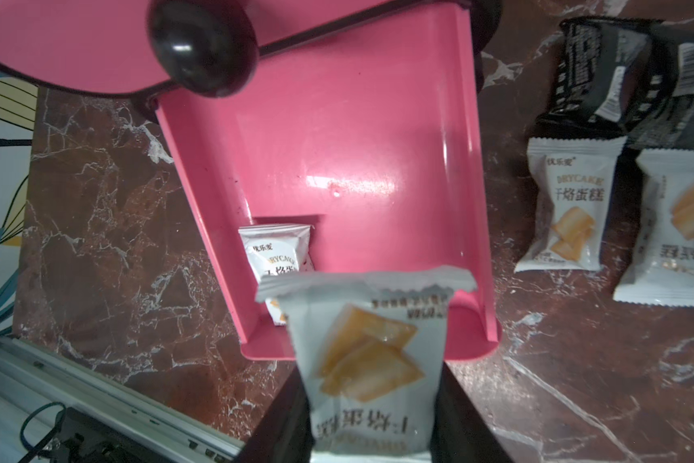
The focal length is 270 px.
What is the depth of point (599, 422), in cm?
18.4
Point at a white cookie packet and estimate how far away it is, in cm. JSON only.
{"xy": [365, 347], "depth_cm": 7.2}
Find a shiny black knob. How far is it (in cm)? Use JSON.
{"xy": [202, 41], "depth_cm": 7.8}
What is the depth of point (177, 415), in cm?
28.6
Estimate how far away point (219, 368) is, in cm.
27.1
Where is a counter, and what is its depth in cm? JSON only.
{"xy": [576, 377], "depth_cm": 18.8}
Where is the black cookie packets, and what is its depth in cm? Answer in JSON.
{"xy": [596, 71], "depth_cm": 15.8}
